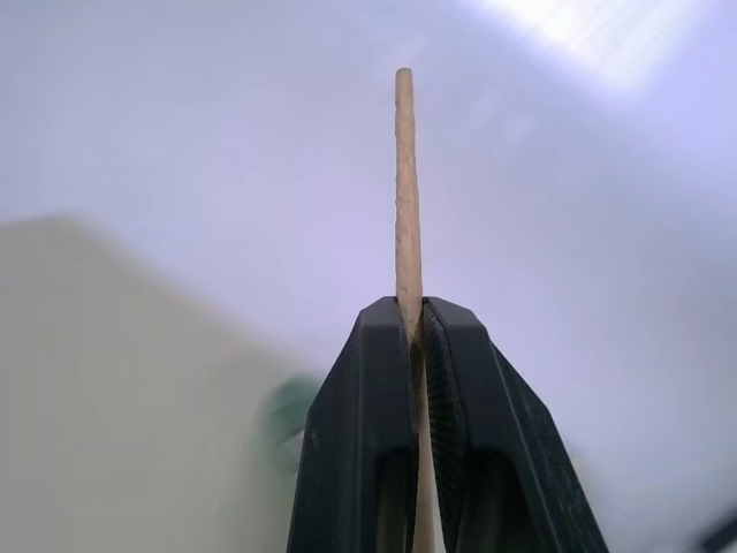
the spot at (489, 379) depth estimate (cm) = 6.7
the spot at (450, 328) ↔ the spot at (453, 484) distance (cm) = 2.4
depth of the spot at (453, 484) (cm) = 6.4
